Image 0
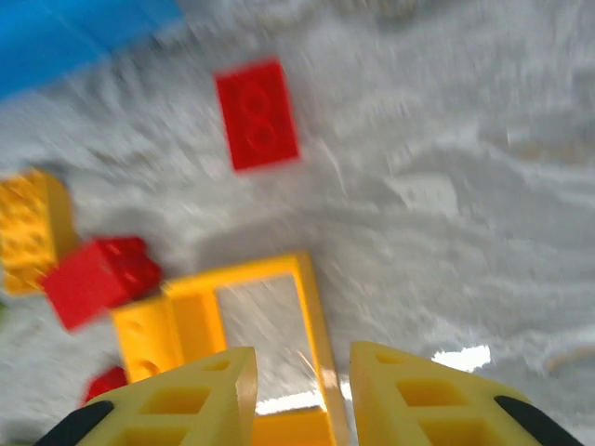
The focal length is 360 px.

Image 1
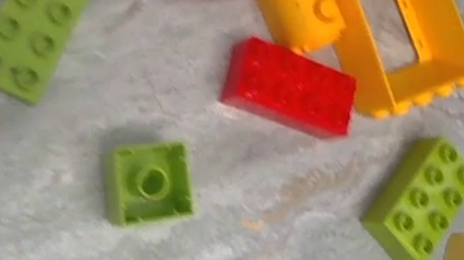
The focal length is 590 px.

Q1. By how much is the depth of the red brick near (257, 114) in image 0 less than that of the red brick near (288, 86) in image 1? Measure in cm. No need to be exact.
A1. 12

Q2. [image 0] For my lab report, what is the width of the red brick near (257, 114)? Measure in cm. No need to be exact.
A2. 3

